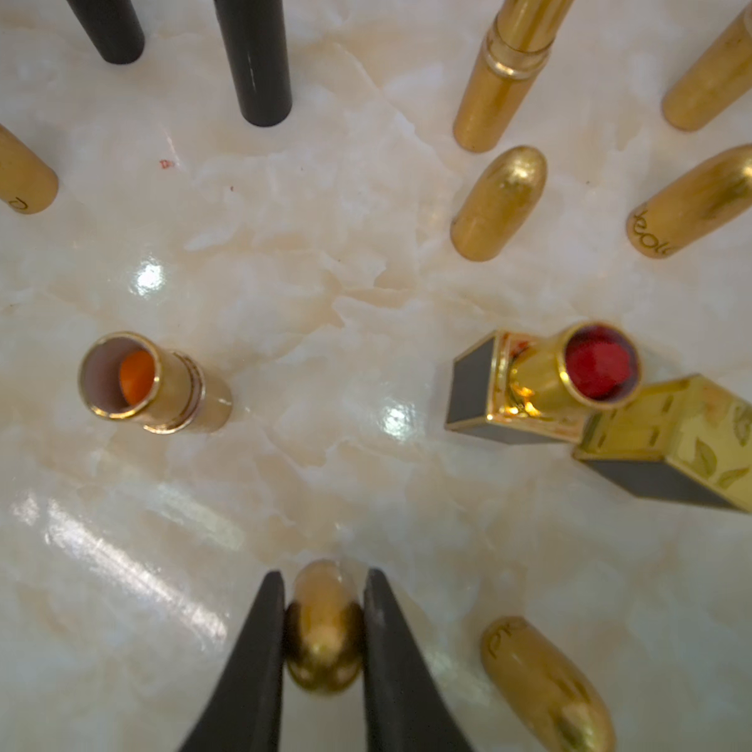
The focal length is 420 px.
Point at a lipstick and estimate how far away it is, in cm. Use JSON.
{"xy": [514, 53], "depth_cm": 11.8}
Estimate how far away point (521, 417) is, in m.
0.098
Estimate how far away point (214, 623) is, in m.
0.127
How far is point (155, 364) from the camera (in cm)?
8.2
